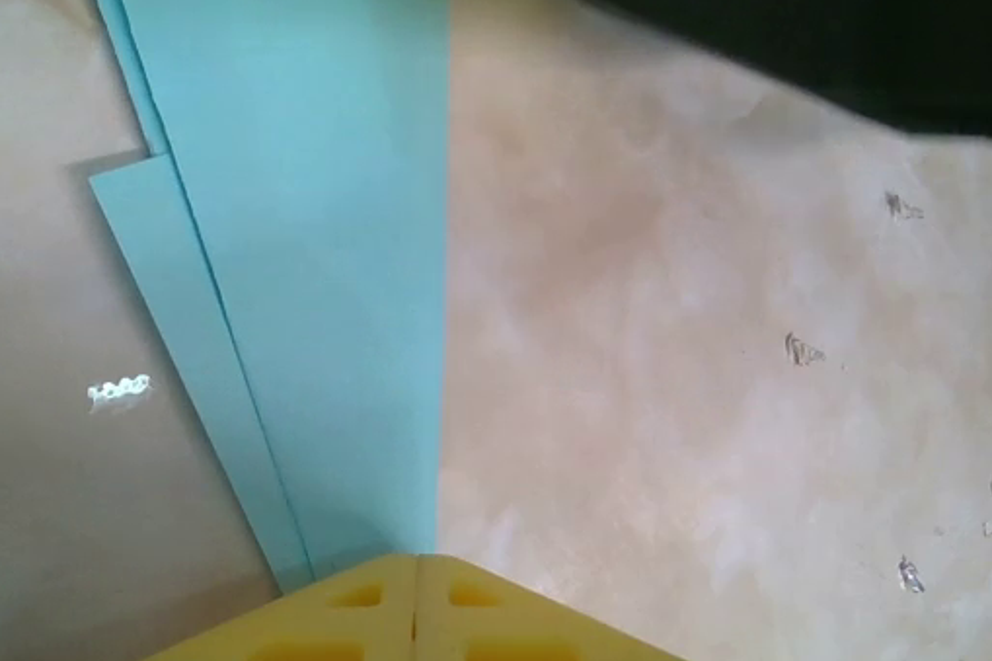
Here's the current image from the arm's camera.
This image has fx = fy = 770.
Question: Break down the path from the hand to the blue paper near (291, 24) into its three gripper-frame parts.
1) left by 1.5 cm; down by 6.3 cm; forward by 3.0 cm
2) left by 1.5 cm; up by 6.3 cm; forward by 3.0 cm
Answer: 2

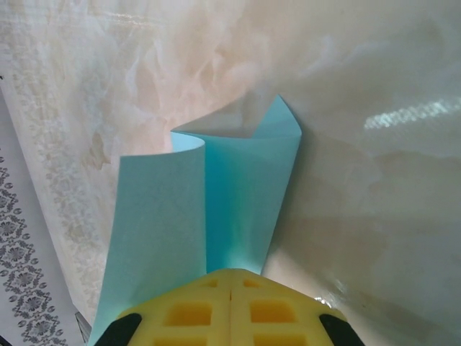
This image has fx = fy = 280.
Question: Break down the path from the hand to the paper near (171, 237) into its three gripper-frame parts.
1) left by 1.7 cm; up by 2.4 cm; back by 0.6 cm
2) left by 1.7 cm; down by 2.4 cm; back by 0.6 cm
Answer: 1

